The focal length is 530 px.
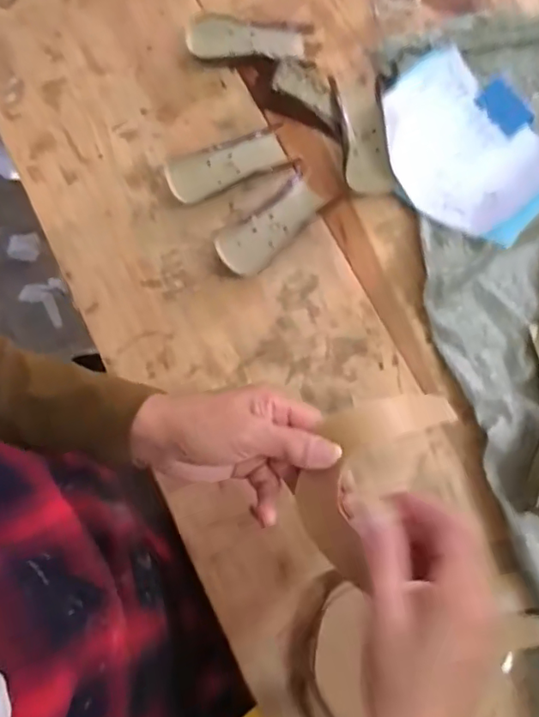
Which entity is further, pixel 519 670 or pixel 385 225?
pixel 385 225

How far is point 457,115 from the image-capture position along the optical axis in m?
0.501

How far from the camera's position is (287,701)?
1.352 ft

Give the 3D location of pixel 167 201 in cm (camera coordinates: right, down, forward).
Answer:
(-9.4, -14.5, 48.8)

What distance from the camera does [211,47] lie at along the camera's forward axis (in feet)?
1.661

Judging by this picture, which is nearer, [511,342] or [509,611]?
[509,611]

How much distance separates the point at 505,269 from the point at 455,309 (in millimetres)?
53

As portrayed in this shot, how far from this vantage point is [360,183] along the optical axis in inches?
19.11

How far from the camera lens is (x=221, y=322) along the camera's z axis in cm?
46.9

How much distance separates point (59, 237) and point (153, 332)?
125 millimetres

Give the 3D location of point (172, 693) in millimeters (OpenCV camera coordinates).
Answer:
(-79, 273, 430)

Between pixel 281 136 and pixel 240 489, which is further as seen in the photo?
pixel 281 136

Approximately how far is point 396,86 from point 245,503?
0.396 meters

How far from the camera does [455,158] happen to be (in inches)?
19.15

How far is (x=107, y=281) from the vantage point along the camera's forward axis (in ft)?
1.558

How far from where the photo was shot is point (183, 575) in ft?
1.544

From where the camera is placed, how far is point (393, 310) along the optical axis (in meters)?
0.472

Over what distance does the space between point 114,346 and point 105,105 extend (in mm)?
239

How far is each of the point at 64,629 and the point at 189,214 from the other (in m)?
0.359

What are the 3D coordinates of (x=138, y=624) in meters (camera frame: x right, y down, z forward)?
(-0.088, 0.180, 0.355)

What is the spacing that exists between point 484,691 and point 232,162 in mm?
488
